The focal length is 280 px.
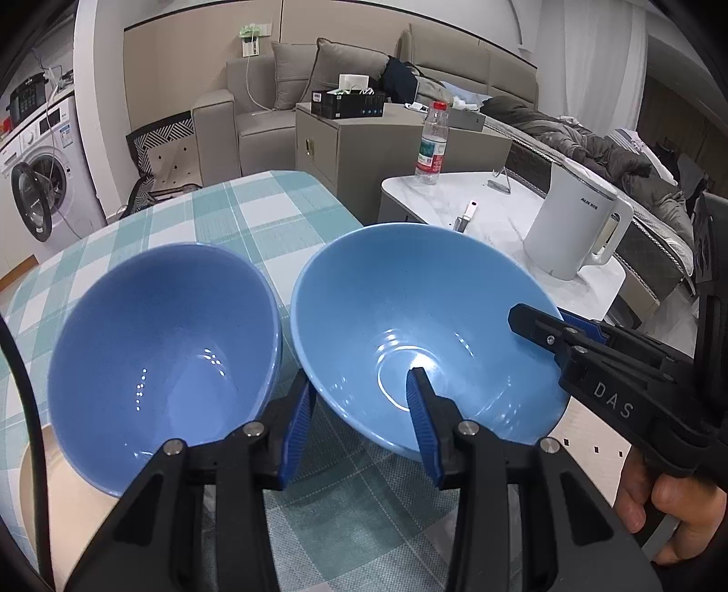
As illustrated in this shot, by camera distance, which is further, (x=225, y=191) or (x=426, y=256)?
(x=225, y=191)

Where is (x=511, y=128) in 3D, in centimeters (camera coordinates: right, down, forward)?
(85.3, -99.6, 119.5)

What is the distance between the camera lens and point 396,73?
3.656 ft

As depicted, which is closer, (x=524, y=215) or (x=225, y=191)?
(x=225, y=191)

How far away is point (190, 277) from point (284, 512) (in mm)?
178

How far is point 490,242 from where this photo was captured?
52.7cm

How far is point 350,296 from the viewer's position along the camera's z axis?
0.606 feet

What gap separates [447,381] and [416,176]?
2.076 feet

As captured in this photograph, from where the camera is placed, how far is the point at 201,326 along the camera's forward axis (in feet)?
0.623

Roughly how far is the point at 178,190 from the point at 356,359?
67.22 inches

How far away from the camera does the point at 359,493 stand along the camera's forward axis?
15.7 centimetres

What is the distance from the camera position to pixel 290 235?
33.2 cm

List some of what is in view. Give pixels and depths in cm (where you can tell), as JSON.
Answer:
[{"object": "large light blue bowl", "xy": [422, 318], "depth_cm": 21.5}, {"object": "beige plate", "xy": [59, 491]}, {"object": "darker blue bowl", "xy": [164, 345], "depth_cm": 17.8}, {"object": "checked table", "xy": [255, 218], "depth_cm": 35.2}]

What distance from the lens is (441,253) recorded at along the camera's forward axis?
0.665 ft

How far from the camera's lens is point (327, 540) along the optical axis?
5.18 inches

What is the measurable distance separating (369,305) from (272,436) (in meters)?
0.135

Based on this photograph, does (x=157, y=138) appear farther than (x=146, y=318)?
Yes

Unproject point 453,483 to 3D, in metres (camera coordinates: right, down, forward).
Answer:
(0.025, 0.050, 0.062)
